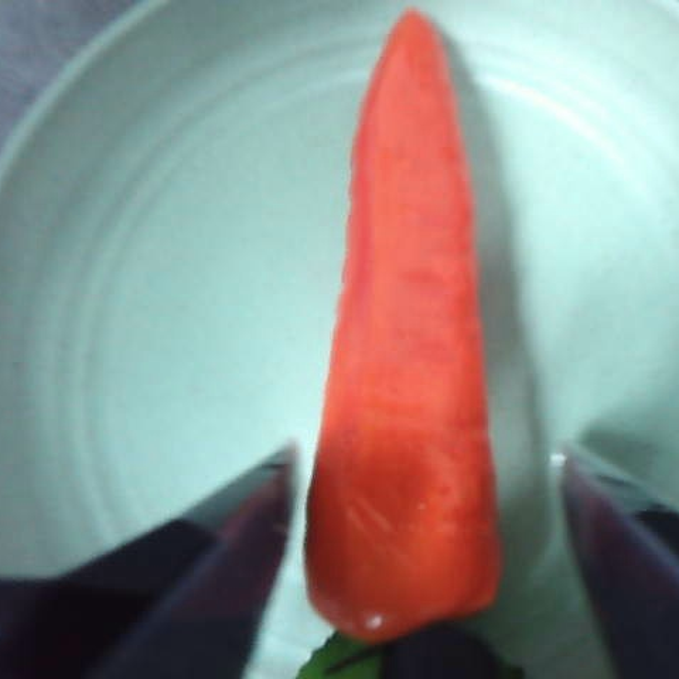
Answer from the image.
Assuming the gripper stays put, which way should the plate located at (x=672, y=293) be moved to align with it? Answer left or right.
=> left
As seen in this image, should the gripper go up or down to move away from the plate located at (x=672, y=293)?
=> down
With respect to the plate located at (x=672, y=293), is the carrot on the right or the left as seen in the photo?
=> left
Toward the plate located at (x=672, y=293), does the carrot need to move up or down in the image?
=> up
